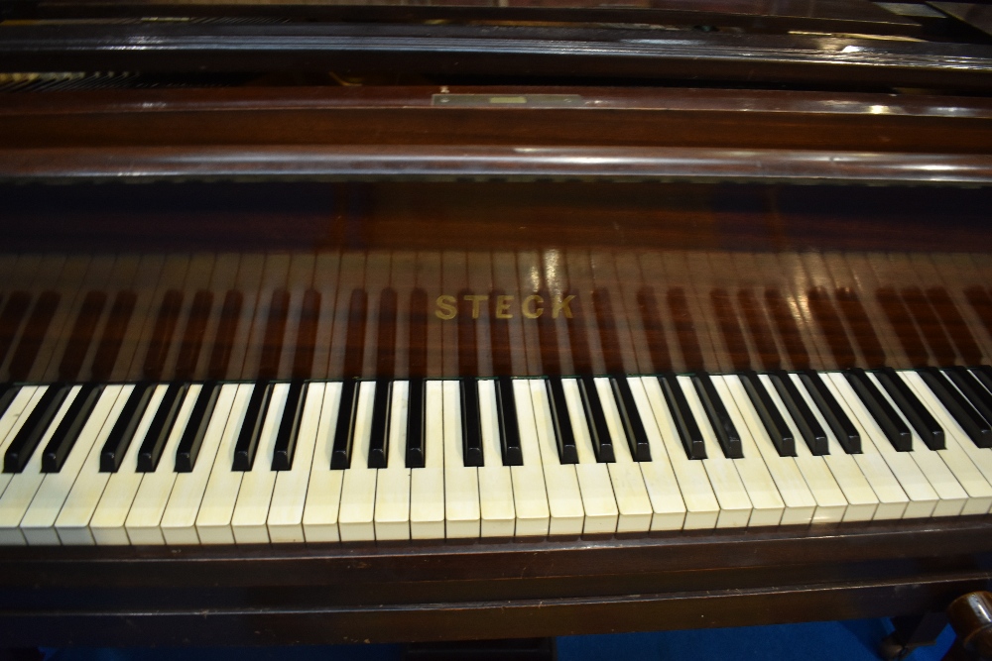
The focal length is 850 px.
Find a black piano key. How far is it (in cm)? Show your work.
Location: (196, 427)
Endpoints: (180, 472), (213, 382)
Span in the image = √((213 - 180)² + (472 - 382)²) = 96 px
Real span ≈ 7.6 cm
Distance from the camera = focal length × real span / span in the image = 850 × 7.6 / 96 = 67.3 cm
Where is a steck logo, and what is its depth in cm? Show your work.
Location: (507, 305)
Endpoints: (435, 306), (570, 305)
Span in the image = √((570 - 435)² + (306 - 305)²) = 135 px
Real span ≈ 10.5 cm
Distance from the camera = focal length × real span / span in the image = 850 × 10.5 / 135 = 66.1 cm
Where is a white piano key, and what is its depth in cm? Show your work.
Location: (198, 475)
Endpoints: (171, 542), (232, 384)
Span in the image = √((232 - 171)² + (542 - 384)²) = 169 px
Real span ≈ 12.9 cm
Distance from the camera = focal length × real span / span in the image = 850 × 12.9 / 169 = 64.9 cm
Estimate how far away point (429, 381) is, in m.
0.73
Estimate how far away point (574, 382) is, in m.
0.73
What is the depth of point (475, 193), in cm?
60.2
